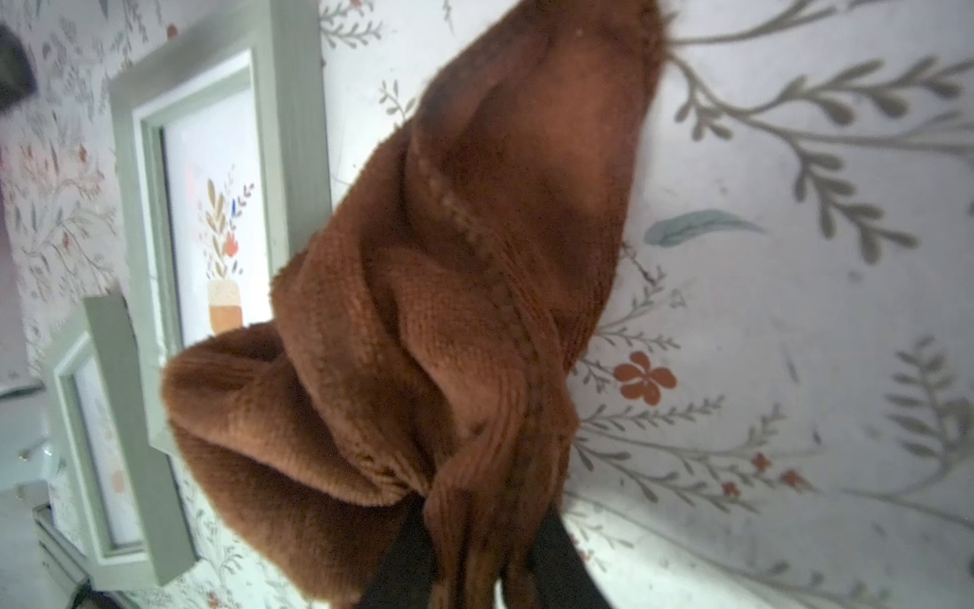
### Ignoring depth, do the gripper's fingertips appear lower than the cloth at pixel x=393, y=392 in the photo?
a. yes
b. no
a

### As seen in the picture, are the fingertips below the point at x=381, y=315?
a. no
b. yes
b

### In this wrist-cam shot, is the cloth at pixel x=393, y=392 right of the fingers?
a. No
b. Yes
a

